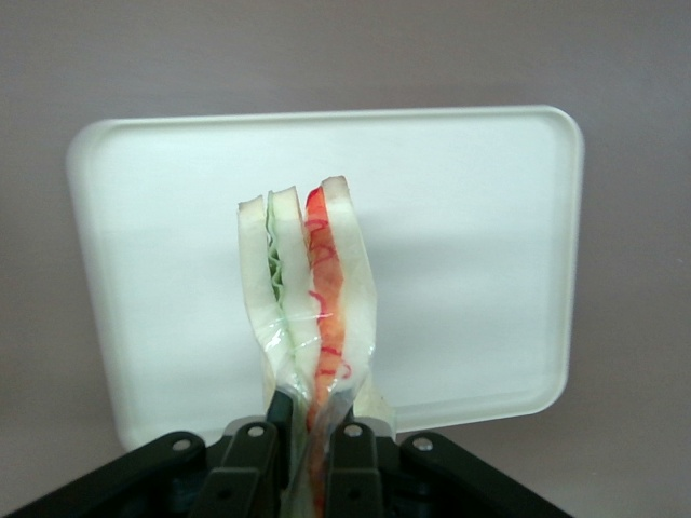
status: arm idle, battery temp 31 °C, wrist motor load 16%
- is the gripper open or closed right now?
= closed on something
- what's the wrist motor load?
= 16%
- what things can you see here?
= a wrapped sandwich, a white tray, a grey surface and a black gripper.
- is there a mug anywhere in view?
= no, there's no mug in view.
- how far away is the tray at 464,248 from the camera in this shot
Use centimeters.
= 34.5
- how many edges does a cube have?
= 12 edges
